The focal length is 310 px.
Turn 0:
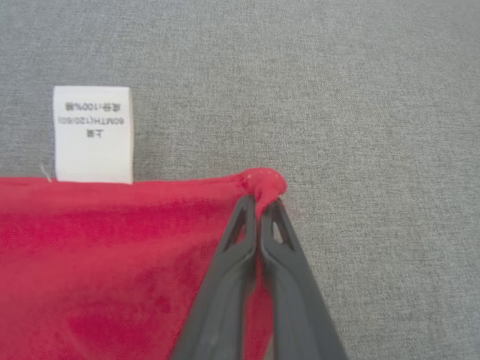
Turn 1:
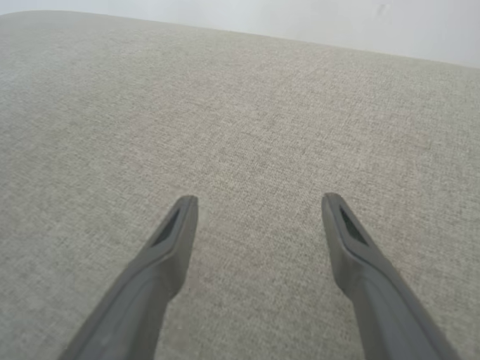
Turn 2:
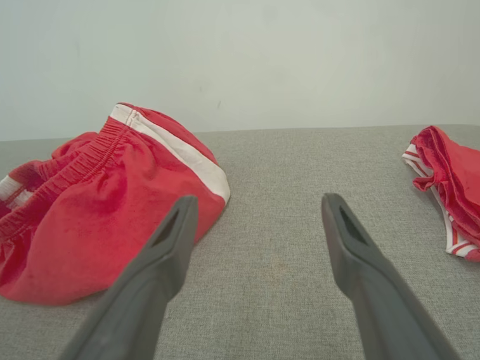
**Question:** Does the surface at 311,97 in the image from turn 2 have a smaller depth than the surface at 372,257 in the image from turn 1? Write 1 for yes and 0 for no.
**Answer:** 0

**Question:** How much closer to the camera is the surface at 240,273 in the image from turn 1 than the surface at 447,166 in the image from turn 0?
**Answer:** 5.7 centimeters

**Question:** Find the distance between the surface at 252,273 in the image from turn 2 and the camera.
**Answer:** 23.2 centimeters

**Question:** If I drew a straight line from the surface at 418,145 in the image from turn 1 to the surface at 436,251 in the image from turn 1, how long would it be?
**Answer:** 6.2 centimeters

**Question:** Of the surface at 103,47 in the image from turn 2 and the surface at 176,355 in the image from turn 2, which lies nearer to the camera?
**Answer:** the surface at 176,355 in the image from turn 2

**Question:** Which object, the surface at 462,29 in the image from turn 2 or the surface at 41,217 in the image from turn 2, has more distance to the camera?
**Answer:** the surface at 462,29 in the image from turn 2

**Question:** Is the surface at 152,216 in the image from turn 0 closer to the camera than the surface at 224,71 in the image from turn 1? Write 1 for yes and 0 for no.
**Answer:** 1

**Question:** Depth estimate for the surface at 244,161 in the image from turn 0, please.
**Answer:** 15.2 centimeters

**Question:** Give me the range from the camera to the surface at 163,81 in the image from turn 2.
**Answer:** 65.3 centimeters

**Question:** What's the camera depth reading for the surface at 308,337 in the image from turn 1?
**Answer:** 8.7 centimeters

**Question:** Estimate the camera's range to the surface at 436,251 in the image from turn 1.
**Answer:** 10.1 centimeters

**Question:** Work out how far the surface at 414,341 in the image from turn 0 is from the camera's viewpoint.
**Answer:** 12.0 centimeters

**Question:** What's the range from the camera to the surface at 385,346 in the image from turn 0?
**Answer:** 11.9 centimeters

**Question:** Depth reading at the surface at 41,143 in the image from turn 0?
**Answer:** 15.3 centimeters

